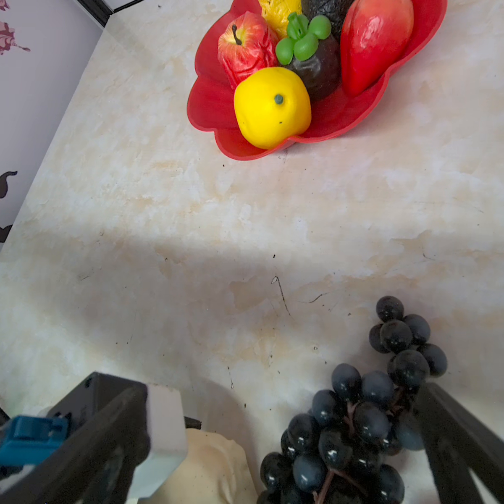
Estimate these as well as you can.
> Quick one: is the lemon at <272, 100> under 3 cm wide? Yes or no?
No.
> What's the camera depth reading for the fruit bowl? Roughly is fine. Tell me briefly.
It's about 28 cm away.
